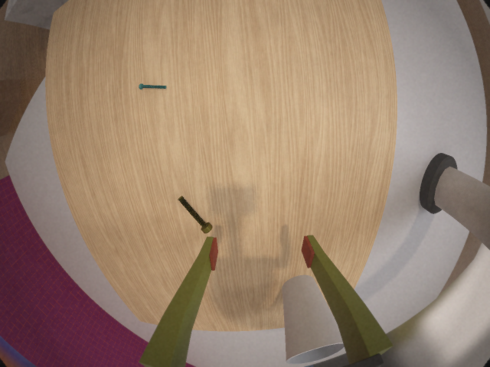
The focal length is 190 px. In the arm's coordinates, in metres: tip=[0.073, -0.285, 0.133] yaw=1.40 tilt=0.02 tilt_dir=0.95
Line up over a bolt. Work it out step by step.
Bolt: at (193, 212)
Spot straight below the gripper: (255, 205)
Offset right in the image ≈ -0.059 m
Offset up in the image ≈ -0.003 m
Image right, in the arm's axes = (cos(yaw), sin(yaw)) = (cos(1.40), sin(1.40)) = (0.170, 0.985)
Image up, in the arm's axes = (-sin(yaw), cos(yaw)) = (-0.985, 0.170)
Move = offset right * image right + offset up * image up = -0.059 * (0.170, 0.985) + (-0.003) * (-0.985, 0.170) = (-0.007, -0.059) m
Target = tip + move = (0.073, -0.285) + (-0.007, -0.059) = (0.066, -0.344) m
Length of the move = sqrt((-0.007)^2 + (-0.059)^2) = 0.059 m
Lined up already (within 0.02 m)? 0.059 >= 0.02, so no
